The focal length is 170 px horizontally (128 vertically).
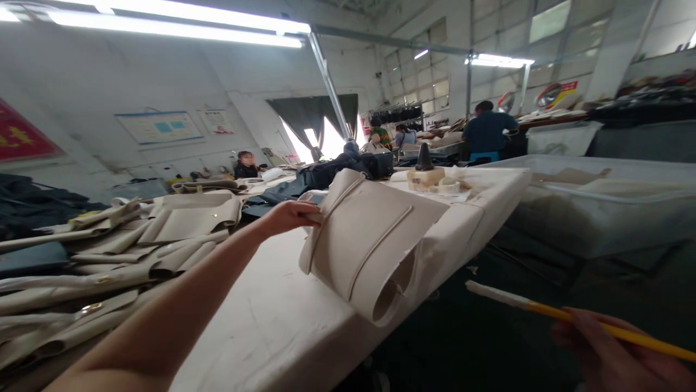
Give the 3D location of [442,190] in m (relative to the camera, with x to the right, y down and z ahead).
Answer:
(0.348, -0.040, 0.668)

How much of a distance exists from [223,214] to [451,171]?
110.4 cm

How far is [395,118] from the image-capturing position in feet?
22.814

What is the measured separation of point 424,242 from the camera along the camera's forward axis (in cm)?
41.9

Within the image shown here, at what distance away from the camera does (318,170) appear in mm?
1048

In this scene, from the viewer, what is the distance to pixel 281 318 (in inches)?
12.02

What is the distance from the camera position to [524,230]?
87.4cm

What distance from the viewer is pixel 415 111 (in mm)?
8080

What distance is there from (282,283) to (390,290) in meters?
0.248

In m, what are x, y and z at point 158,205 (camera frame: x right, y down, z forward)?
(-0.962, 0.049, 0.868)

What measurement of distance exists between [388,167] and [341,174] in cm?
81.7

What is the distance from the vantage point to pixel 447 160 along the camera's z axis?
1317mm

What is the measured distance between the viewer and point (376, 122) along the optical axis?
10.091 ft

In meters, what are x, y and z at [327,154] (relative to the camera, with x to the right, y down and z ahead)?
(-1.035, -2.486, 7.430)

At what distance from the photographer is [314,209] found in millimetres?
319

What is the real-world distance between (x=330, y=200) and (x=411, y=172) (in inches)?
20.92
